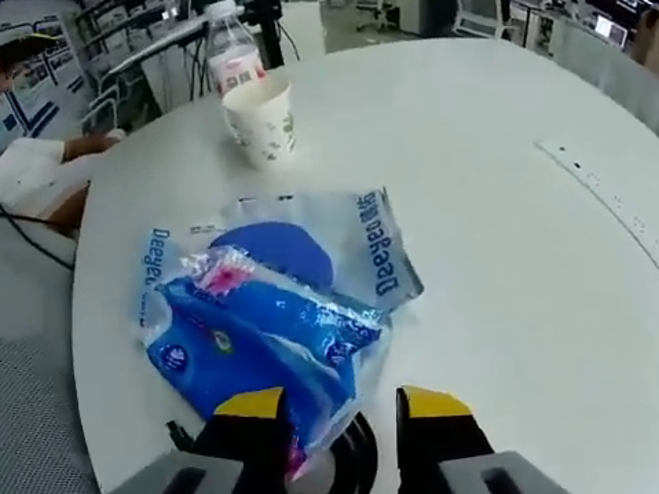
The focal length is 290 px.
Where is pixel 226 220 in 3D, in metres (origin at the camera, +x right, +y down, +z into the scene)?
(-0.089, -0.023, 0.240)

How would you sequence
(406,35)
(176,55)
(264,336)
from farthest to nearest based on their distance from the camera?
1. (406,35)
2. (176,55)
3. (264,336)

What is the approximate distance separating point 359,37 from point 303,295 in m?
4.253

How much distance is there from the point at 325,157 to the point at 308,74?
272mm

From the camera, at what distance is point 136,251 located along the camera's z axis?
0.815 ft

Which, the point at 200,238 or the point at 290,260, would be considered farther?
the point at 200,238

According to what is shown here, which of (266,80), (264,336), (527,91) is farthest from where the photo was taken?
(527,91)

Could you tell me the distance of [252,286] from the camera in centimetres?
17.4

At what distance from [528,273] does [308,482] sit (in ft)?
0.706

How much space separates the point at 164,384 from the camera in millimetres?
169

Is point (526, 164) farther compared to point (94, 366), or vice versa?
point (526, 164)

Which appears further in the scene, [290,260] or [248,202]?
[248,202]

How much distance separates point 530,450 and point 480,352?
0.262ft

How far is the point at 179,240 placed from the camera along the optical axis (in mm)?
230

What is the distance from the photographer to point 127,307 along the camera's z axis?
0.689 feet

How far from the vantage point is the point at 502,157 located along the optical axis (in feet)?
0.900

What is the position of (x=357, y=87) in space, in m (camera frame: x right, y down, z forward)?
(0.041, -0.246, 0.399)

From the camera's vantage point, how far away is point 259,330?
14.9cm

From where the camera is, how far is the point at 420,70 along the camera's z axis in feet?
1.433

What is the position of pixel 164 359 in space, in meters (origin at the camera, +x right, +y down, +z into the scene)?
(-0.110, 0.074, 0.160)

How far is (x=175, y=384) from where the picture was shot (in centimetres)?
15.4

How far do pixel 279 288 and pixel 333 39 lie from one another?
4227 millimetres

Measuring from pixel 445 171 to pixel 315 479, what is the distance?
10.96 inches
